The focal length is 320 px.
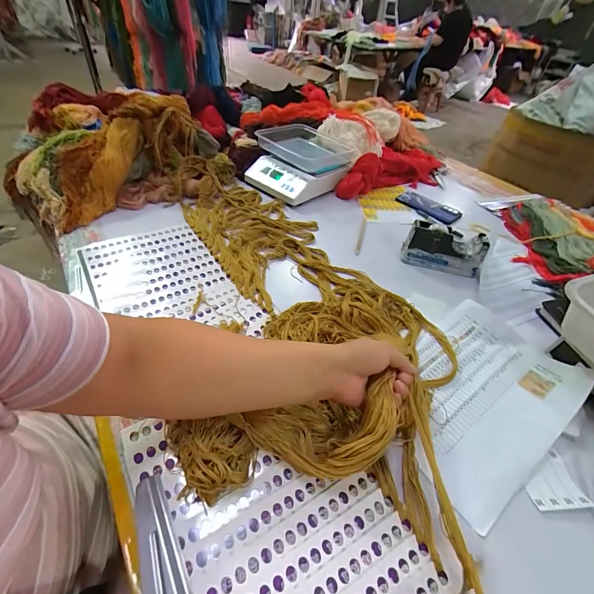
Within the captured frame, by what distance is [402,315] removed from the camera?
21.19 inches

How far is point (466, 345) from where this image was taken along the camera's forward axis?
506mm

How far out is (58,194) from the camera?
2.202 ft

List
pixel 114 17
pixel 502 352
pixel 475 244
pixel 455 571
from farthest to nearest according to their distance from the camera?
pixel 114 17 → pixel 475 244 → pixel 502 352 → pixel 455 571

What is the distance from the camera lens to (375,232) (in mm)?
769

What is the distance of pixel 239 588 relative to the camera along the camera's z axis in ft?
0.940

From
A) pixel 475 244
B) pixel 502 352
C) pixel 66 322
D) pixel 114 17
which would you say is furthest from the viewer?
pixel 114 17

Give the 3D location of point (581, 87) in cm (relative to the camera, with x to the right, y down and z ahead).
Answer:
(157.4, -116.1, 175.0)

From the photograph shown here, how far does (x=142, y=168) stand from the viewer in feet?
2.535

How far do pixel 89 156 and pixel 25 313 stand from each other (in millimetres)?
614

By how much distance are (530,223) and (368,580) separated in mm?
790

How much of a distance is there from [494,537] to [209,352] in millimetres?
356

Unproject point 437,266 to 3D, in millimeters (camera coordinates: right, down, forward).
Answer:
(288, -63, 646)

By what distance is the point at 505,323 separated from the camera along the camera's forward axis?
1.794 feet

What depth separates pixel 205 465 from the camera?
31.7cm

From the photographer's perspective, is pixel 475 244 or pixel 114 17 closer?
pixel 475 244

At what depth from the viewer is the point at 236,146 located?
0.938m

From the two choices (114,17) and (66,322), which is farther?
(114,17)

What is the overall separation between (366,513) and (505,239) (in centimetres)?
68.9

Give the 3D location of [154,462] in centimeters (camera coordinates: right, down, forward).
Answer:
(-16.0, 18.5, 35.3)

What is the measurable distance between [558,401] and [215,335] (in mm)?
469

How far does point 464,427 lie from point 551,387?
157mm

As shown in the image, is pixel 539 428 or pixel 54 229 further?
pixel 54 229
